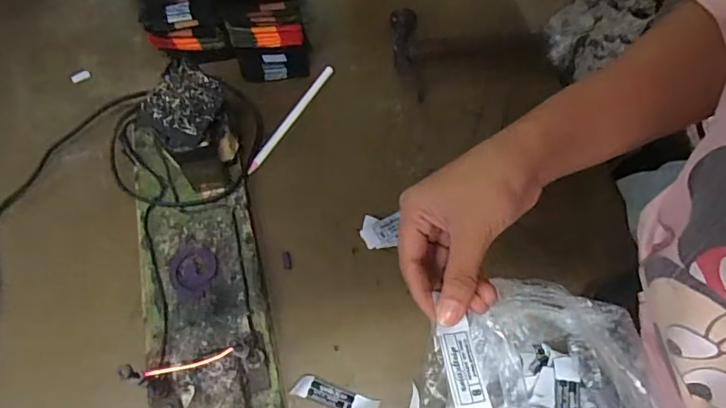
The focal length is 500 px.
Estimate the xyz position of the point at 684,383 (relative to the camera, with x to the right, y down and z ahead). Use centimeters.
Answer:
(19.2, 10.7, 29.9)

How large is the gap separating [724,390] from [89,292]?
1.746 ft

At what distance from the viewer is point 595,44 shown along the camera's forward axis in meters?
0.585

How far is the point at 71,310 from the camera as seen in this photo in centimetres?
50.0

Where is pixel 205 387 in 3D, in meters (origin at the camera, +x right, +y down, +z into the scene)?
(-0.127, 0.148, 0.404)

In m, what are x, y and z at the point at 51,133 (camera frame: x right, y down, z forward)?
(-0.366, -0.083, 0.588)

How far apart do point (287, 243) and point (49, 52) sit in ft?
1.311

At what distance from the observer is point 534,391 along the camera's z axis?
0.410m

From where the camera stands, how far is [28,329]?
0.483m

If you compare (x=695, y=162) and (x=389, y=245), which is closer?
(x=695, y=162)

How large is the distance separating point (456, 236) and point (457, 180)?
1.36 inches

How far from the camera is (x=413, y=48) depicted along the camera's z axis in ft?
1.967

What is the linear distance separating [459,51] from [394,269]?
280 millimetres

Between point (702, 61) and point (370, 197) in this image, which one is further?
point (370, 197)

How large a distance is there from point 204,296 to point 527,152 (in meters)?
0.315

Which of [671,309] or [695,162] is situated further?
[671,309]

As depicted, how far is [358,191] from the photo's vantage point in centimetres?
53.0

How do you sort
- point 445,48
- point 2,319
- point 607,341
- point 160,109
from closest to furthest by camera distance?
point 607,341, point 160,109, point 2,319, point 445,48

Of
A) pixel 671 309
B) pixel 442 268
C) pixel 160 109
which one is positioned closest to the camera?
pixel 671 309

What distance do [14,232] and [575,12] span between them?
647 mm

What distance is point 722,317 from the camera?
24.2cm

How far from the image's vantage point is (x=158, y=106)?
1.425 feet

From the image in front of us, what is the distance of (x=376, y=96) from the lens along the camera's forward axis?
0.587m
